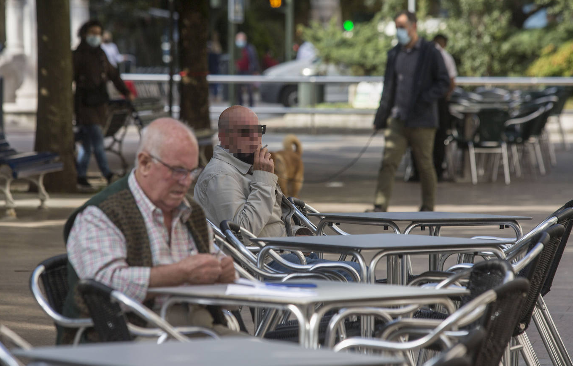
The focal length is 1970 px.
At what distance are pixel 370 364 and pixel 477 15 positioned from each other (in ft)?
168

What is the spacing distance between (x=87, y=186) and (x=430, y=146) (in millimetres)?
5837

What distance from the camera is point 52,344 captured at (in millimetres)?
10555

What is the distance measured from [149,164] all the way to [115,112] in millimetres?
18302

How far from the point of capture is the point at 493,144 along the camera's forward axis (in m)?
27.1

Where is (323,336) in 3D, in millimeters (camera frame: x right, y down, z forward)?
(148, 616, 7922)

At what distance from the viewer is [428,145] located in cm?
1962

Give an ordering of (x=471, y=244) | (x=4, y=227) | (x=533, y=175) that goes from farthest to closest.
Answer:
(x=533, y=175), (x=4, y=227), (x=471, y=244)

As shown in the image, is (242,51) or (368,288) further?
(242,51)

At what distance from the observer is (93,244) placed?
21.3ft

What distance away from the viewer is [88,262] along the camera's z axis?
6.47 m

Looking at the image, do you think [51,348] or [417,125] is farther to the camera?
[417,125]

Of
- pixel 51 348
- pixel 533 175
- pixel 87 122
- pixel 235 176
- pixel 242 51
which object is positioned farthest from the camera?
pixel 242 51

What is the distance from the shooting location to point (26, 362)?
9860mm

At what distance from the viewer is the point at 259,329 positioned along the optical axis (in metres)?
8.10

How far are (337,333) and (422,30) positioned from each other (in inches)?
1735

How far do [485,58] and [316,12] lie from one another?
47.1ft

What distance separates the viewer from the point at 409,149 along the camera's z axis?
94.9ft

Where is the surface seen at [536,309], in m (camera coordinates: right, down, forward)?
(1.15, 0.58, 9.06)

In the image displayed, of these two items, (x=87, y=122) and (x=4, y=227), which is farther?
(x=87, y=122)

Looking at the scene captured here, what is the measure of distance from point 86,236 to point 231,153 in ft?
11.4

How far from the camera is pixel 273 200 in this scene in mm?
9820

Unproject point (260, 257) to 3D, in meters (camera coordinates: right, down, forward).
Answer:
(-0.11, 0.33, 8.71)
